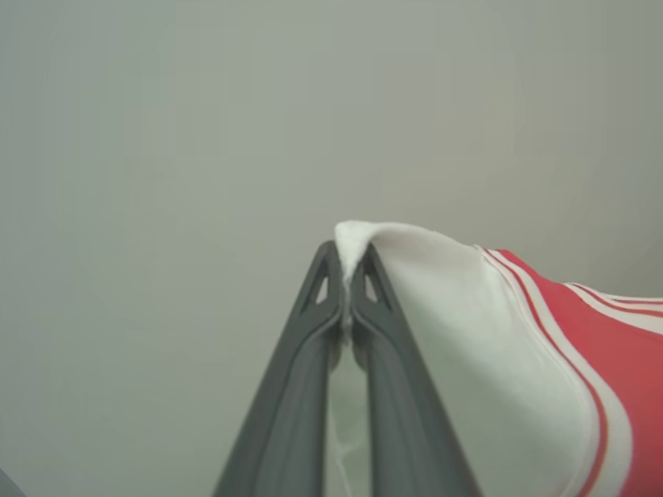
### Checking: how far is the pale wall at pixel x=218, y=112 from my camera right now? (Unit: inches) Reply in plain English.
The pale wall at pixel x=218, y=112 sits about 12.4 inches away.

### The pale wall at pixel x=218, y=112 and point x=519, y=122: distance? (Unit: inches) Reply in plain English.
10.5 inches

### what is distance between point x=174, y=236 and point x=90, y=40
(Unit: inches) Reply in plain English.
That's roughly 7.0 inches.

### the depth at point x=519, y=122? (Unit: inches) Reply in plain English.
I'd estimate 13.8 inches.

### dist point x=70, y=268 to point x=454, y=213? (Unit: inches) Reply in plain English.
About 13.7 inches.

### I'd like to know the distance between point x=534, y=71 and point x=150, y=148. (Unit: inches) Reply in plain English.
13.4 inches or so.

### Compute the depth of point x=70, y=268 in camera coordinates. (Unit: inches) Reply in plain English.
Somewhere near 13.3 inches.

